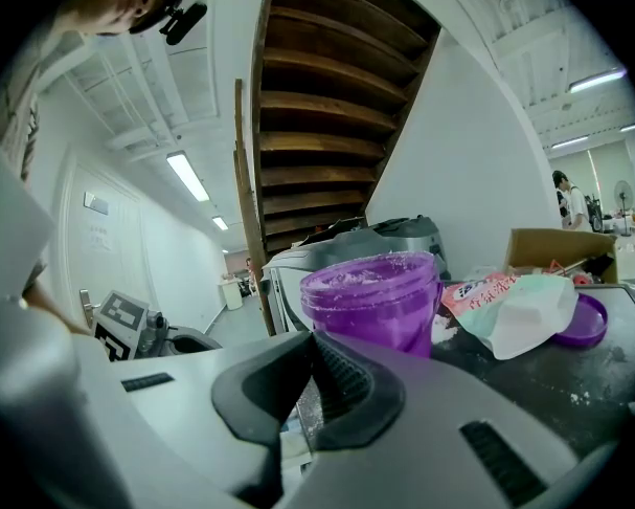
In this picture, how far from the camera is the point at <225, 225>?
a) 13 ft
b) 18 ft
a
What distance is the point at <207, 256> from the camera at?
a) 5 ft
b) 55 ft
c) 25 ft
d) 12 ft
d
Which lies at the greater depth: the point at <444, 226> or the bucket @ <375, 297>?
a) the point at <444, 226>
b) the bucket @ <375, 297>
a
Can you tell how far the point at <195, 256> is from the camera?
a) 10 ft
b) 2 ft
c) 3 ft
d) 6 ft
a
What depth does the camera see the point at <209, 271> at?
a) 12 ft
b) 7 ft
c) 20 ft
a
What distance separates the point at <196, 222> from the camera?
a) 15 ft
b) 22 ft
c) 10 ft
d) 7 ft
c
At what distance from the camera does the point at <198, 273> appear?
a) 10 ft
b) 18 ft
a
